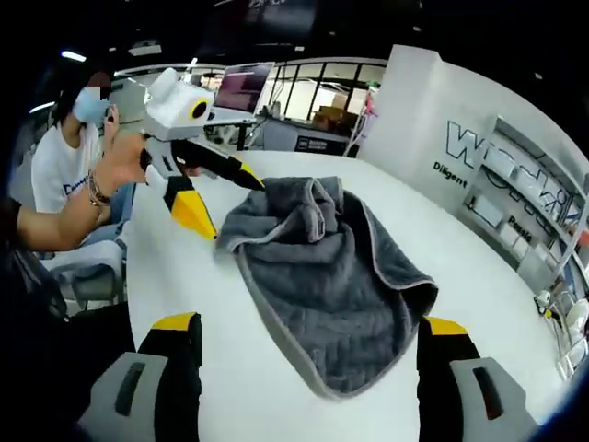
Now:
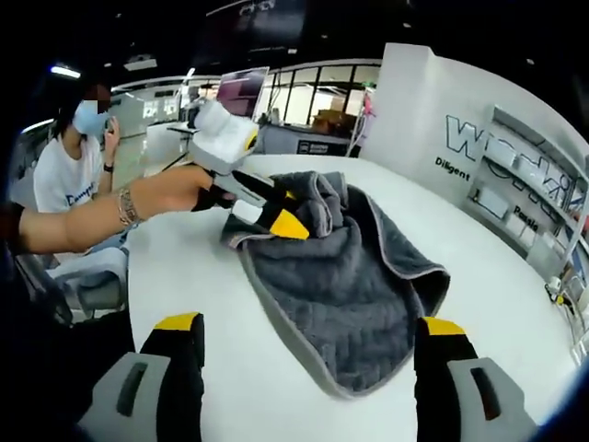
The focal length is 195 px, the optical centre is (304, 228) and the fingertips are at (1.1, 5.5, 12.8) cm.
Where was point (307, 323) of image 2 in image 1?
[299, 329]
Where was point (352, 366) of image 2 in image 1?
[339, 371]
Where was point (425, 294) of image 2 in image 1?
[413, 304]
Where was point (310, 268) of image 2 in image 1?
[304, 274]
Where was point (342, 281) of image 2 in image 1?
[334, 288]
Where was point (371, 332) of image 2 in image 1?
[359, 339]
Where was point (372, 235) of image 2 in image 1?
[365, 243]
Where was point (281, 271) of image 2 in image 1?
[276, 276]
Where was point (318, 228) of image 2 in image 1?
[310, 233]
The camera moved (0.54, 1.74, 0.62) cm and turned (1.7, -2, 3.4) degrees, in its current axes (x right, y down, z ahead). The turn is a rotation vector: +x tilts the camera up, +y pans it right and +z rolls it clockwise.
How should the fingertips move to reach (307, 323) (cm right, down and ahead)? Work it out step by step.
Match in image 1: (299, 329)
Lens distortion: too large to triangulate
Depth: about 17.8 cm
Right of the camera: about 0.3 cm
Down from the camera: about 9.5 cm
Offset = (right, down, depth) - fingertips = (0.3, 9.5, 17.8) - (1.1, 5.5, 12.8) = (-0.8, 4.0, 5.0) cm
Between the fingers? no
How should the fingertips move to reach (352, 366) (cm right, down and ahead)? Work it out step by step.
Match in image 1: (339, 371)
Lens distortion: too large to triangulate
Depth: about 14.2 cm
Right of the camera: about 4.4 cm
Down from the camera: about 12.7 cm
Offset = (right, down, depth) - fingertips = (4.4, 12.7, 14.2) - (1.1, 5.5, 12.8) = (3.3, 7.2, 1.4) cm
Between the fingers? no
